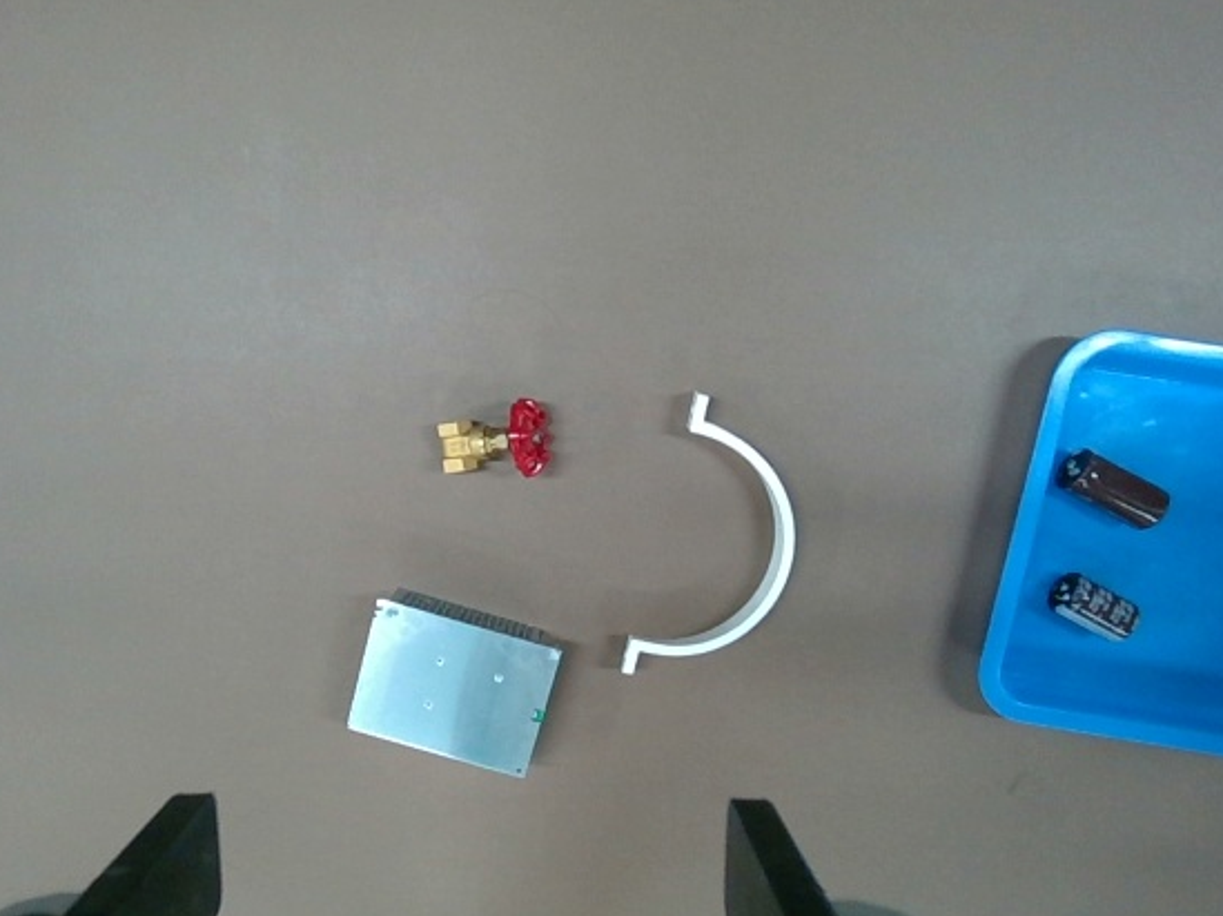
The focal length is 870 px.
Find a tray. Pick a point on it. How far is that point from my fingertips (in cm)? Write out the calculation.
Where the fingertips would meet: pixel (472, 846), depth ≈ 16.4 cm
Tray: pixel (1054, 669), depth ≈ 60.3 cm
Forward = object depth - fingertip depth = 60.3 - 16.4 = 43.9 cm
Right of the fingertips ≈ 38.3 cm
Down from the fingertips ≈ 4.3 cm
Straight-line distance = √(forward² + right² + down²) = √(43.9² + 38.3² + 4.3²) = 58.4 cm
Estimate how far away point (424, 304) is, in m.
0.590
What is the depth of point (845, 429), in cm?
58.7
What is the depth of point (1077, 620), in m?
0.573
